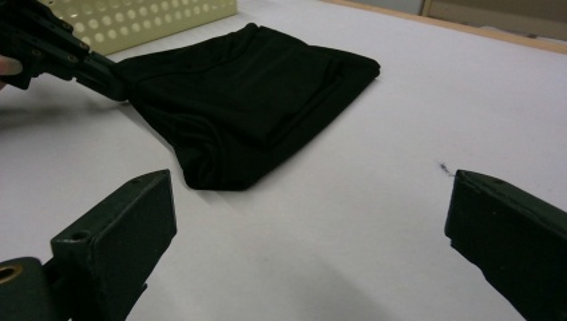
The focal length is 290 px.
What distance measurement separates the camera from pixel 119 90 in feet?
0.822

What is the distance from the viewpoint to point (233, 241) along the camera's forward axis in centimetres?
15.8

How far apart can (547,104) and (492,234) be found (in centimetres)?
24.5

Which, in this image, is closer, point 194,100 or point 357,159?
point 357,159

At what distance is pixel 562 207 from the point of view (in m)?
0.165

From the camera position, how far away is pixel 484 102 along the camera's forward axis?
9.85 inches

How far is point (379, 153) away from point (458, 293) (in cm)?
10.0

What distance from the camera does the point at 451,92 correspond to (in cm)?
26.3

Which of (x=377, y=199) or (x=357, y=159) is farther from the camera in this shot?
(x=357, y=159)

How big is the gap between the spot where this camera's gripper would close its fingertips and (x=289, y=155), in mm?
94

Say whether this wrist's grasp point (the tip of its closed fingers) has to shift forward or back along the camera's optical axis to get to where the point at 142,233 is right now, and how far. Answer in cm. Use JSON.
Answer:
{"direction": "back", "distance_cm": 4.1}

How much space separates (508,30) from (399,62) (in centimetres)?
120.6

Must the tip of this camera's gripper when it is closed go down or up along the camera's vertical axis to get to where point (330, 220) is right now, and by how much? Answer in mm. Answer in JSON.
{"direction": "down", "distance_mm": 28}

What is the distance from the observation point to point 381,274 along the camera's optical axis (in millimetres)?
141

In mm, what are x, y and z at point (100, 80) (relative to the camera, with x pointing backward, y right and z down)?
(-243, -153, -67)

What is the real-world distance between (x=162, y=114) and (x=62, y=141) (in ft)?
0.266

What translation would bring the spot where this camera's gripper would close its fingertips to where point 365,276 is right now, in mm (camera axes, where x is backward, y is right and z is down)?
(-29, 31, 50)

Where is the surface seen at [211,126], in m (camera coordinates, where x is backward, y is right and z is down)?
(-0.219, -0.053, -0.025)

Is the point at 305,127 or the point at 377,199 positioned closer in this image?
the point at 377,199

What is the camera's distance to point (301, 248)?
0.153 m

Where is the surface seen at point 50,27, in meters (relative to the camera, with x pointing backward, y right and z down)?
(-0.225, -0.181, -0.103)

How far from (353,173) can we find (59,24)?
262 mm

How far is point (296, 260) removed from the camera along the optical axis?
0.148 m

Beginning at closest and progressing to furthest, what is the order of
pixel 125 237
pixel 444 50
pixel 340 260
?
pixel 125 237, pixel 340 260, pixel 444 50

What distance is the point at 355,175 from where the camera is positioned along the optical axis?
19.1 centimetres

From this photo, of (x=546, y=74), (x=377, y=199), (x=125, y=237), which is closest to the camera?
(x=125, y=237)

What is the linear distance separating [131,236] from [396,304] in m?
0.117
